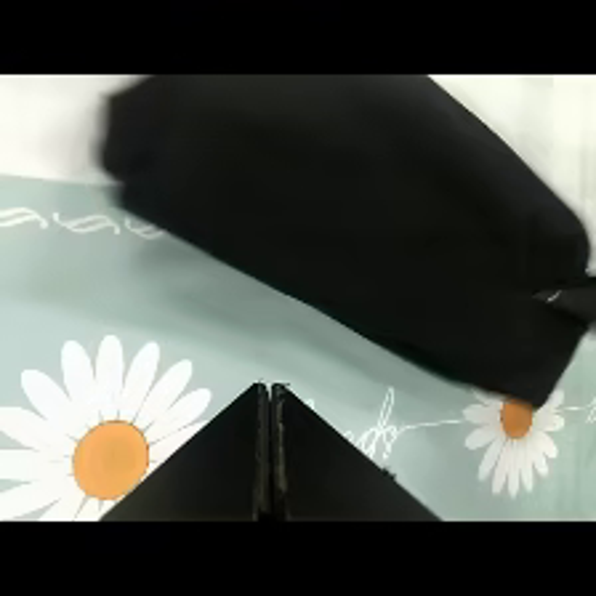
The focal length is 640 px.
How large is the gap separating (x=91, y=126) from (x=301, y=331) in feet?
0.53

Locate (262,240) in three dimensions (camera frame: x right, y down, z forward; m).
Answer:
(-0.009, -0.038, 0.360)

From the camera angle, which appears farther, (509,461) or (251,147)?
(509,461)

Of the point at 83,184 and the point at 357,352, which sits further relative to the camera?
the point at 357,352

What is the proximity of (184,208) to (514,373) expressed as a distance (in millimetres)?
284

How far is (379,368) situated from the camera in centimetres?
40.9

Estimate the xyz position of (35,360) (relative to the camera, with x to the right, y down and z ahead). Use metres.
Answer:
(-0.111, 0.024, 0.293)

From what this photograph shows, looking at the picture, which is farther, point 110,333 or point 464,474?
point 464,474

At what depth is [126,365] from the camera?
1.038 ft

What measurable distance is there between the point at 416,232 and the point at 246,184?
0.429 ft

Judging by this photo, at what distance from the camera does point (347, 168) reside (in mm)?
390

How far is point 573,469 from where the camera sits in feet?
1.74

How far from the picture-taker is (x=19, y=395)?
0.949ft

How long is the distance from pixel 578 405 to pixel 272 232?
0.33 m

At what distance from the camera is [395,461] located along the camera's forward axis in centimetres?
41.8

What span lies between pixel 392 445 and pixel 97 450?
196 millimetres

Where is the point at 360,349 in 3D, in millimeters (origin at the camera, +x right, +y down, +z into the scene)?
(52, 26, 401)

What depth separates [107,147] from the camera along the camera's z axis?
1.019ft

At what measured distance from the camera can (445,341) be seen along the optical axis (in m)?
0.44

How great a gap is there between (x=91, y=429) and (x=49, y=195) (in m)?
0.11

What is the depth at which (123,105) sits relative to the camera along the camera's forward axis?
31.5cm
